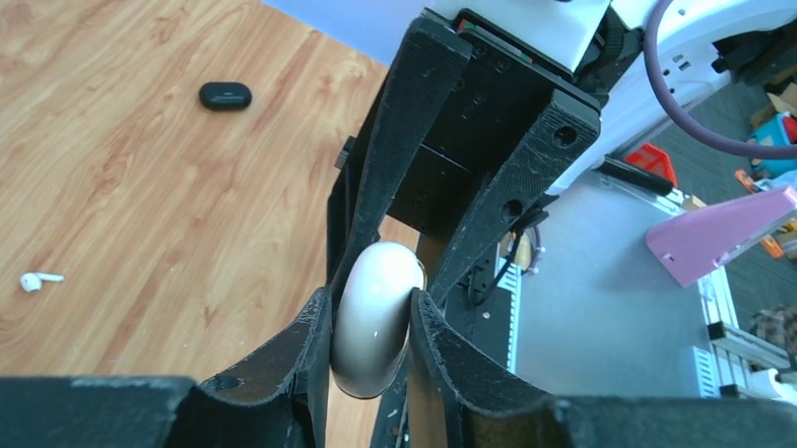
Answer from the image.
how far the earbud located at (32, 279) from gripper fingers
I need it in m.
0.40 m
